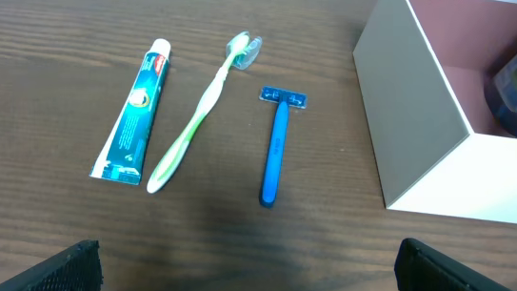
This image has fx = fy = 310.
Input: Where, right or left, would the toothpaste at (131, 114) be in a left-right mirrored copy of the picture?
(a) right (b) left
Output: (a)
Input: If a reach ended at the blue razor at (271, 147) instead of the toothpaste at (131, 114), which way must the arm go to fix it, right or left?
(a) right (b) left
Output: (b)
